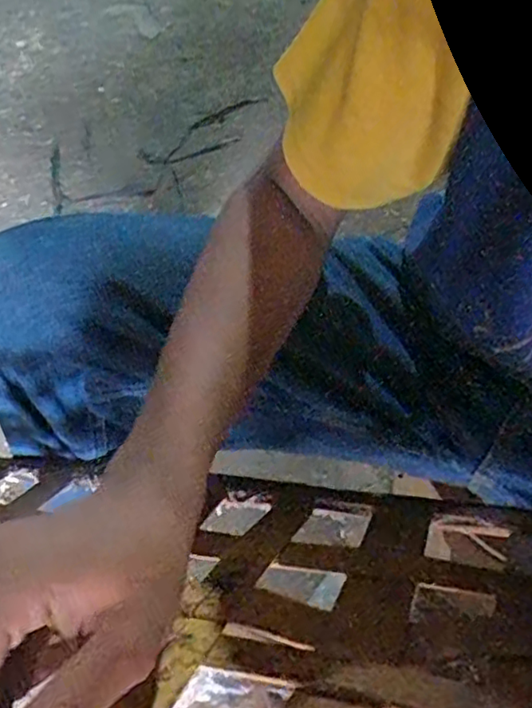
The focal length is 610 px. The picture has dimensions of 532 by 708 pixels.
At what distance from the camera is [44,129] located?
1262mm

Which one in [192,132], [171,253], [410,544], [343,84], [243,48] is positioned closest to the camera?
[343,84]

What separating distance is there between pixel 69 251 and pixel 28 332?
0.060 metres

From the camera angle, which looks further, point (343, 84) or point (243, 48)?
point (243, 48)

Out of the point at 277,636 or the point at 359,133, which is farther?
the point at 359,133

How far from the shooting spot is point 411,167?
1.121 feet

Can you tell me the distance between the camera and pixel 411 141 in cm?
33.3

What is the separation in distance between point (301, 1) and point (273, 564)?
1.579 meters

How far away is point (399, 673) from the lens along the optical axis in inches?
10.06

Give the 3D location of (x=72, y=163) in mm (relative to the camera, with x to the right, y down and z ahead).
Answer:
(-402, -395, 1220)

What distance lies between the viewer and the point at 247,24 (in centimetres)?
149.9

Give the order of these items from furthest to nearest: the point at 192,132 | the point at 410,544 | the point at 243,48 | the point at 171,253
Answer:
the point at 243,48, the point at 192,132, the point at 171,253, the point at 410,544

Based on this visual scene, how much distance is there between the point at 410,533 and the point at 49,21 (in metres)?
1.543

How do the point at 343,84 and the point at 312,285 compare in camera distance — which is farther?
the point at 312,285

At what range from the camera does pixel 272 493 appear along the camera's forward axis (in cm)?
43.1

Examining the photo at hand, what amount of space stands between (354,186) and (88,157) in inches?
40.89

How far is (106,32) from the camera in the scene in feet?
4.678

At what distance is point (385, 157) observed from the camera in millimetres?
336

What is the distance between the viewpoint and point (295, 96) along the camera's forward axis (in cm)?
35.9

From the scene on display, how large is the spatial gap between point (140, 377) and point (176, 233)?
0.336ft

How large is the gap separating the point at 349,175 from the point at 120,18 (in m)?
1.401

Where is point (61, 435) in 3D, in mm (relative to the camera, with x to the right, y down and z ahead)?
(-163, 65, 471)

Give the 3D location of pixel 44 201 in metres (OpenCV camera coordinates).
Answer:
(-0.437, -0.301, 1.156)
